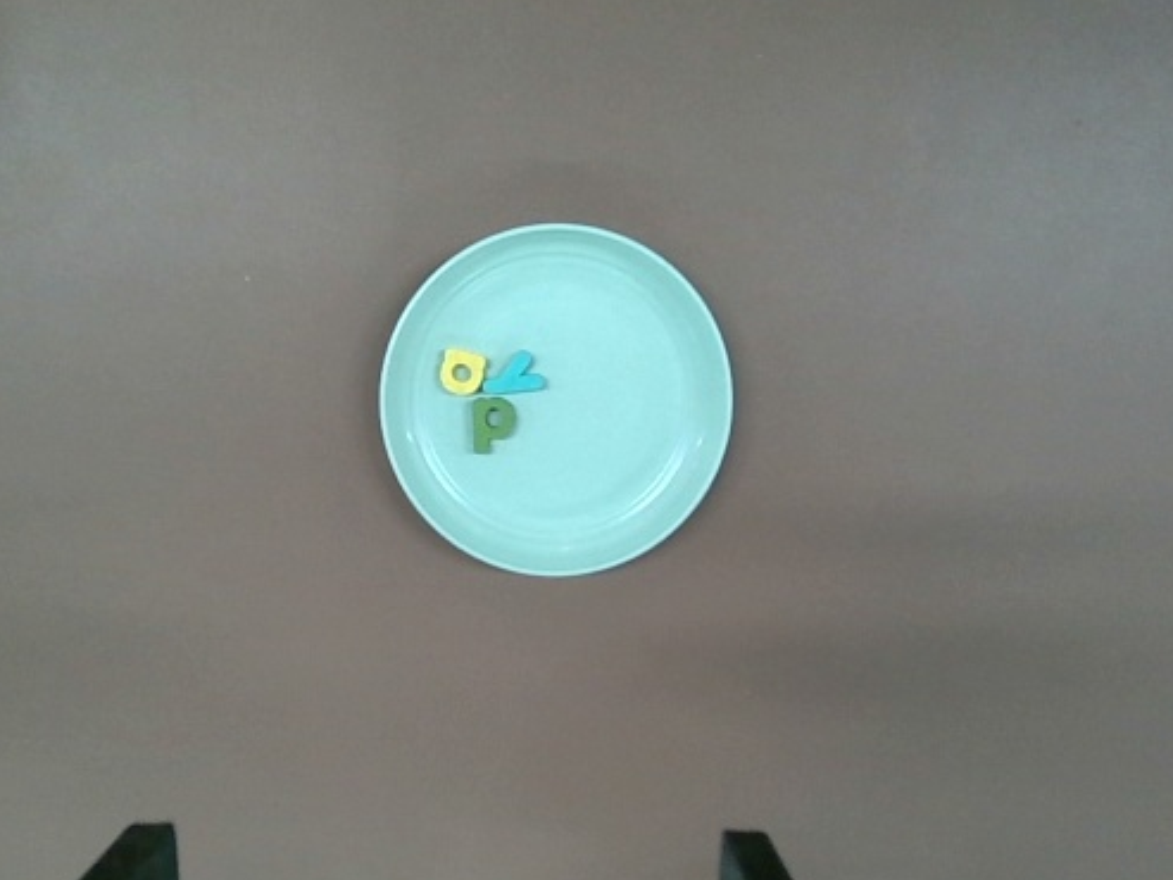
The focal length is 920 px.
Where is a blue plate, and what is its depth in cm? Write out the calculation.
Location: (584, 476)
Edges: (381, 399), (731, 399)
Span in the image = 731 - 381 = 350 px
Actual span: about 19.8 cm
Distance = focal length * actual span / span in the image = 920 * 19.8 / 350 = 52.0 cm
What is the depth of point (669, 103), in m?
0.506
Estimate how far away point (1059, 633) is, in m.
0.572
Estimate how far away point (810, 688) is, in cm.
58.3
